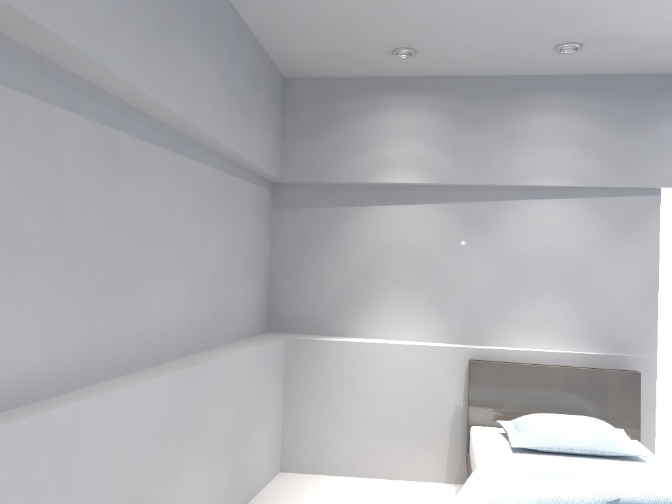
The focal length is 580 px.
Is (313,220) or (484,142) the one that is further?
(313,220)

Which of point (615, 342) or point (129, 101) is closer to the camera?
point (129, 101)

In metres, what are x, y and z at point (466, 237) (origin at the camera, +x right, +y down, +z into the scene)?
(0.90, -0.10, 4.03)

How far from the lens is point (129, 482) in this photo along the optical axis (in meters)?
2.20

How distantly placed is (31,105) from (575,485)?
260 centimetres

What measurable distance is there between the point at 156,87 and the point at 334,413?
2471 millimetres

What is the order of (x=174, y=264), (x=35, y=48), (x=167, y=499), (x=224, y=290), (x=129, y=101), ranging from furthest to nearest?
(x=224, y=290) > (x=174, y=264) > (x=167, y=499) > (x=129, y=101) > (x=35, y=48)

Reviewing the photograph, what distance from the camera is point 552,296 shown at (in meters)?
3.91

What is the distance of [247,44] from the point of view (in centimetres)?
335

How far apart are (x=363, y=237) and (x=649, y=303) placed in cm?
193

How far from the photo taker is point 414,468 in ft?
12.6

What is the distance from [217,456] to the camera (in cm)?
295

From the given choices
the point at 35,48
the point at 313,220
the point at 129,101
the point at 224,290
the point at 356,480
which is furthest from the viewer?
the point at 313,220

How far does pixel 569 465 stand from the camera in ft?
9.73

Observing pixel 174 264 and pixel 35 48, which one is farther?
pixel 174 264

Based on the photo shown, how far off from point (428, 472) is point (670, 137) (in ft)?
8.87

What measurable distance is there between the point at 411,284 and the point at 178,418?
2.02m

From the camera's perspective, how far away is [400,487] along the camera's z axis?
3.72 metres

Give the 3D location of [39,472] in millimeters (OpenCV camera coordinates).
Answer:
(-886, 657, 1736)

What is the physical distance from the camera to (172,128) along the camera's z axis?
2.72m

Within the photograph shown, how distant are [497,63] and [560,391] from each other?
2.13m

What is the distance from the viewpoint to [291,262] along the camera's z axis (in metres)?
4.25

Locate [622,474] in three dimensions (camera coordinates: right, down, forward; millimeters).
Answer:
(1406, 1094, 2857)
